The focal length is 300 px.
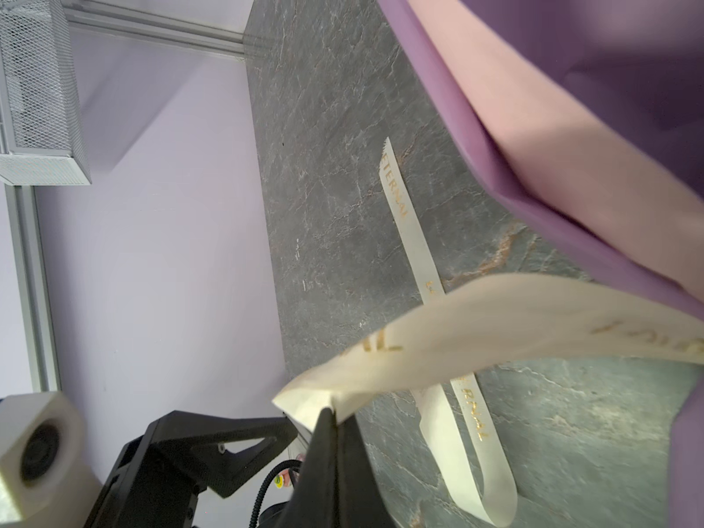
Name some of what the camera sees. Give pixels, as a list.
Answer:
- ribbon (503, 320)

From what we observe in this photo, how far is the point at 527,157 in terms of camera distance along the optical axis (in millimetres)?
102

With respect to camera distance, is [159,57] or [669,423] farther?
[159,57]

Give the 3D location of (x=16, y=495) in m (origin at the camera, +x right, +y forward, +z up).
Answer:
(-0.120, 0.101, -0.077)

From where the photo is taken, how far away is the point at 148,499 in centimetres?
15.3

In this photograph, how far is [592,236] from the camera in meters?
0.10

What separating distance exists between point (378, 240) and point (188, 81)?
560mm

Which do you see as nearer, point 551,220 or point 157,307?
point 551,220

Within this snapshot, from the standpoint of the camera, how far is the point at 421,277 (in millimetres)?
254

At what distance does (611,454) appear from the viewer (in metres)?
0.16

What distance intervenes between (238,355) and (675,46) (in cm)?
66.7

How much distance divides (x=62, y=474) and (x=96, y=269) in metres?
0.51

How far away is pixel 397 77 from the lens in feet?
0.81

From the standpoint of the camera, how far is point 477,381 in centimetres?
22.3

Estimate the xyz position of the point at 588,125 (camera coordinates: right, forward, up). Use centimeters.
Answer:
(5.8, 7.6, 3.2)

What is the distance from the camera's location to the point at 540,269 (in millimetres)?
175

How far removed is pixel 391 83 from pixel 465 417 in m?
0.26

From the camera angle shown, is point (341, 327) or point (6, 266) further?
point (6, 266)
